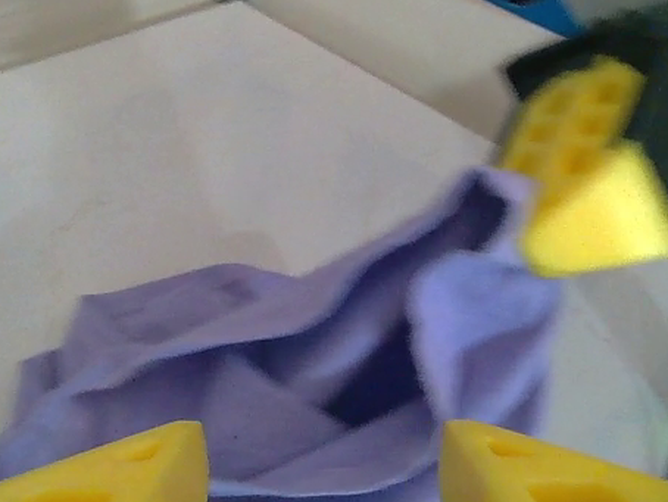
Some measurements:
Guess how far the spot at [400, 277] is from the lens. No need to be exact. Approximately 18 centimetres
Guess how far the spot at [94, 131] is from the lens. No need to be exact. Approximately 55 centimetres
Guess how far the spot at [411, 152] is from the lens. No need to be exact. Approximately 65 centimetres
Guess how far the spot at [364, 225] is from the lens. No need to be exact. Approximately 55 centimetres
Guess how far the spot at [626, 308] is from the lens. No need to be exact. Approximately 55 centimetres
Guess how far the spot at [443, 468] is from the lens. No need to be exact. Approximately 9 centimetres
